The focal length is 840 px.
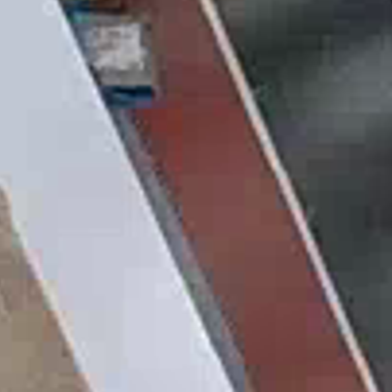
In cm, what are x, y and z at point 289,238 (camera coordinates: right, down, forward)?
(32.7, 15.7, 303.5)

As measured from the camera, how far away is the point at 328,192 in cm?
360.7

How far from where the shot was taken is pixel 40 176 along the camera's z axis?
48.0cm

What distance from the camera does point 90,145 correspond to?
534 millimetres

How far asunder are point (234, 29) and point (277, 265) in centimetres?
97.9

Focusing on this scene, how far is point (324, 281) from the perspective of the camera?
10.518 feet

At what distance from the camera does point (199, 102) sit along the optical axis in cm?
275.2

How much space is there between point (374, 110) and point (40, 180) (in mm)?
4440

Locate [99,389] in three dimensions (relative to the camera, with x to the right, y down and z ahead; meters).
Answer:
(-0.055, 0.109, 0.464)

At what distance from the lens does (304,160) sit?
136.51 inches

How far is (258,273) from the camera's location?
2.71 m

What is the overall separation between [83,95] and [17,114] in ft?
0.25

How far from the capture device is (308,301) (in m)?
3.01

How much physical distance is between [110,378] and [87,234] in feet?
0.28

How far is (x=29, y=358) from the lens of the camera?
1.352 ft

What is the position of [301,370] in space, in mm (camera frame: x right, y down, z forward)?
(338, 574, 2744)
